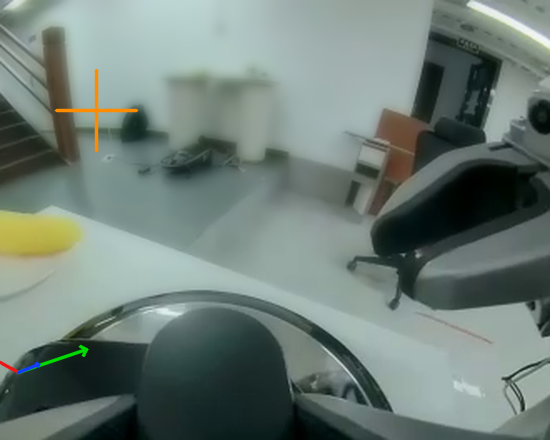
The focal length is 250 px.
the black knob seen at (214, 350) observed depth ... 0.09 meters
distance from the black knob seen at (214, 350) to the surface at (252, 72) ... 2.81 meters
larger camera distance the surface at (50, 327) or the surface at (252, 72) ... The surface at (252, 72)
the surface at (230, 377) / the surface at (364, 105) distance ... 2.74 meters
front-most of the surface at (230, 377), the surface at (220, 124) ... The surface at (230, 377)
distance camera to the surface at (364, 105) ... 2.41 meters
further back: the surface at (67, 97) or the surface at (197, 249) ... The surface at (67, 97)
